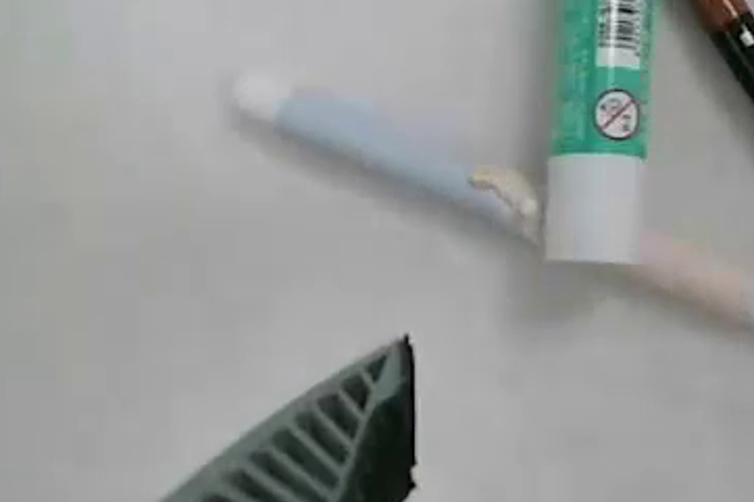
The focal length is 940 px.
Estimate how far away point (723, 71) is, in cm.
21.3
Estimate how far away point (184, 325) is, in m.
0.247
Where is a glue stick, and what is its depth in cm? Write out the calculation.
Location: (600, 126)
Endpoints: (559, 59), (648, 65)
Span in the image = √((648 − 559)² + (65 − 59)²) = 89 px
Physical span ≈ 2.0 cm
Distance from the camera = focal length × physical span / span in the image = 940 × 2.0 / 89 = 21.1 cm
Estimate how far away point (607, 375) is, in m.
0.224
